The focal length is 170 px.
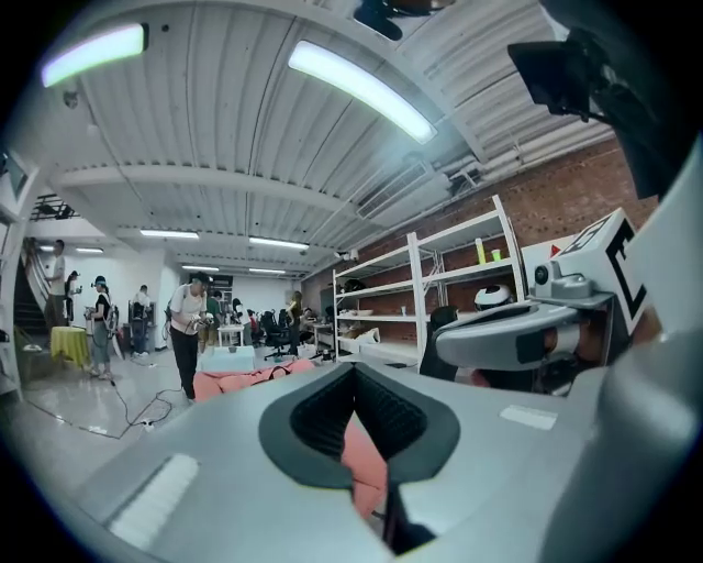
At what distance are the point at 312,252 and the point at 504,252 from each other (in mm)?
4535

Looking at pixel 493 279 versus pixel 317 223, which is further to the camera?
pixel 317 223

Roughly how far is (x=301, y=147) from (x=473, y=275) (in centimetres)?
239.8

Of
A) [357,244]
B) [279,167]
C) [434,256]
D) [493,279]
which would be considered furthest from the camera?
[357,244]

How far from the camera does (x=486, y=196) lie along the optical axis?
65.38 inches

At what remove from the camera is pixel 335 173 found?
2016 millimetres

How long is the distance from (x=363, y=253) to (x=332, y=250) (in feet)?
4.416

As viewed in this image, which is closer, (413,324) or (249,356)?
(249,356)

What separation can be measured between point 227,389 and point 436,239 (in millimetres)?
2075

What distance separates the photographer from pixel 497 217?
112.0cm

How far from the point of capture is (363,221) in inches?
131.52

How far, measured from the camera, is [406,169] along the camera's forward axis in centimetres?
175.3

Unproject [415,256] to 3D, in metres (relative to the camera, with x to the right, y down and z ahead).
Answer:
(0.766, -0.283, 1.858)

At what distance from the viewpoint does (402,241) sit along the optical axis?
2865mm

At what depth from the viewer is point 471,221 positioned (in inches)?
51.14

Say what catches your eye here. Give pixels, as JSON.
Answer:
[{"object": "pink seat", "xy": [364, 465]}]

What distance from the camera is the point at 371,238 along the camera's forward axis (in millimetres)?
3423

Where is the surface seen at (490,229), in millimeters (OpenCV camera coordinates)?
(1450, -535, 1379)
